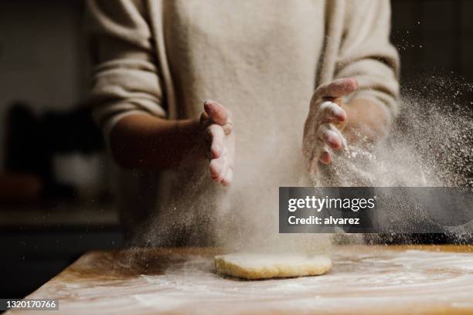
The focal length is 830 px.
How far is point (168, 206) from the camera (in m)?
1.24
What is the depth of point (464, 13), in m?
1.38
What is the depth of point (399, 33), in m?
1.21
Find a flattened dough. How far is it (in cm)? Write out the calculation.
Location: (270, 265)
Opposite edges: (215, 265), (331, 265)
Span in the image = 331 - 215 = 116 px
Physical span ≈ 14.5 cm
Distance = focal length × physical span / span in the image = 830 × 14.5 / 116 = 103.8 cm
